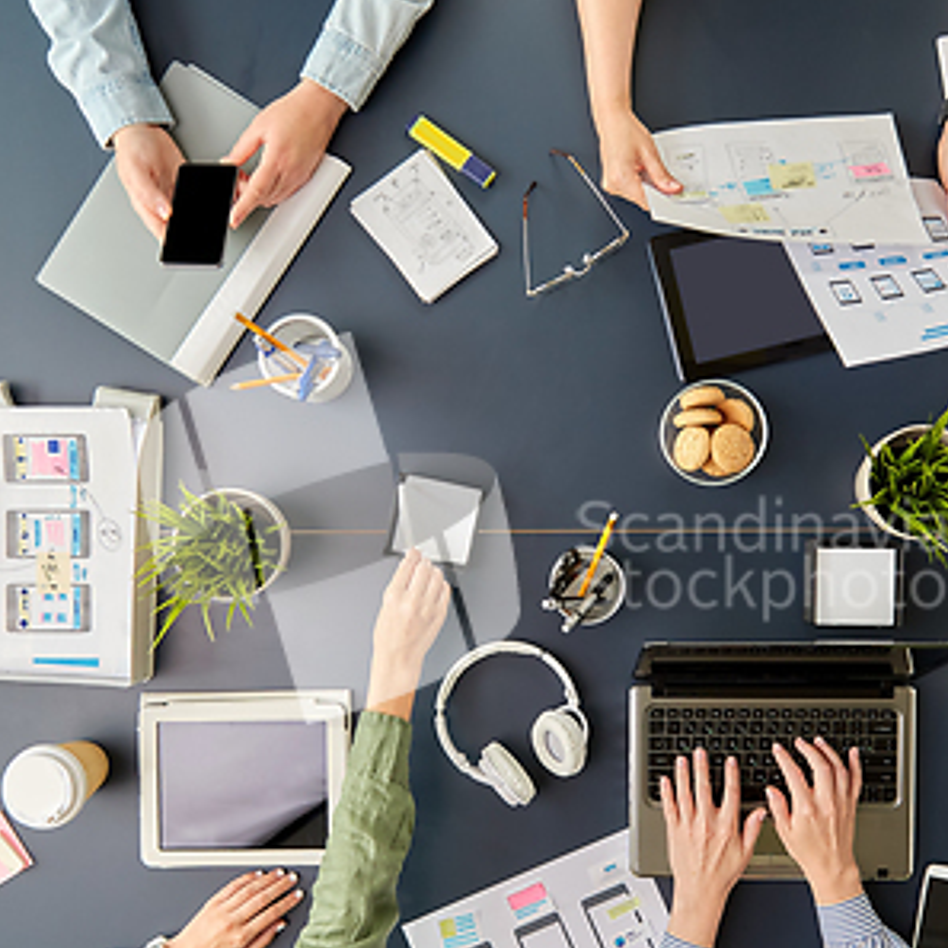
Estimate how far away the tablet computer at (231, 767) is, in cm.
117.7
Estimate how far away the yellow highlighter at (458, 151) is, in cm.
118.6
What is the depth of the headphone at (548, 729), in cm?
114.3
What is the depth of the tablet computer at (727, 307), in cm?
115.4
